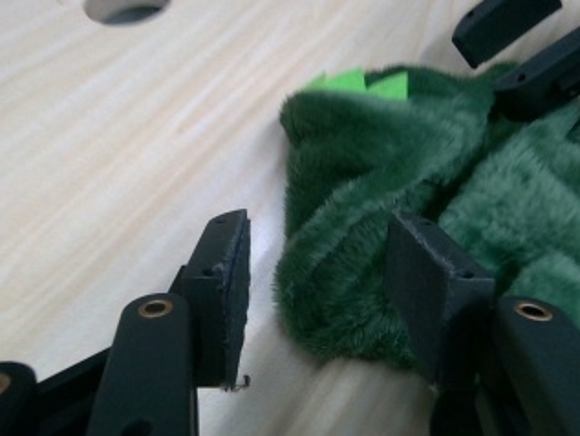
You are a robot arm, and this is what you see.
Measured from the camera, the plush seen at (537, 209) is 0.111 meters away.
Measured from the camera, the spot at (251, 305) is 0.137 meters away.
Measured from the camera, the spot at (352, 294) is 0.117 meters away.
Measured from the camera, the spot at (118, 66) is 0.201 meters away.
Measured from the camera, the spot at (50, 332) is 0.132 meters away.
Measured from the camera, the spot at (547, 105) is 0.141 meters away.
